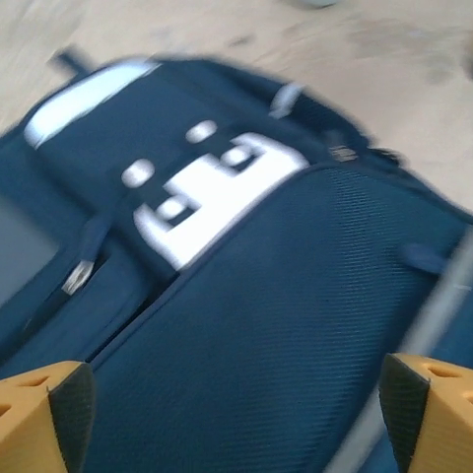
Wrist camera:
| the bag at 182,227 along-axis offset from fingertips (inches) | 5.5 |
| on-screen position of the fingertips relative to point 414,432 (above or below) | above |
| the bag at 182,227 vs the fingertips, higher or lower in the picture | higher |
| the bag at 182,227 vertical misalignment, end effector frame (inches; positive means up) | -1.0 |
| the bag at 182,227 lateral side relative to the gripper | left |
